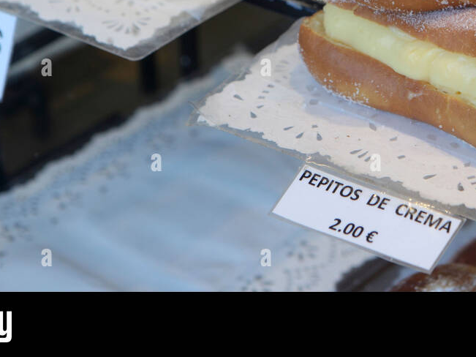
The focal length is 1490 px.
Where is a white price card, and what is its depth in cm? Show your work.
Position in the image: (367, 218)
Edge pixels: (285, 192), (447, 243)
Size in the image = √((447 − 285)² + (243 − 192)²) = 170 px
Real size ≈ 5.8 cm
Distance from the camera = focal length × real size / size in the image = 1490 × 5.8 / 170 = 50.8 cm
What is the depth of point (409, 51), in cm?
53.5
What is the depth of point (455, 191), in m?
0.510
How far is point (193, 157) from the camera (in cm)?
76.3
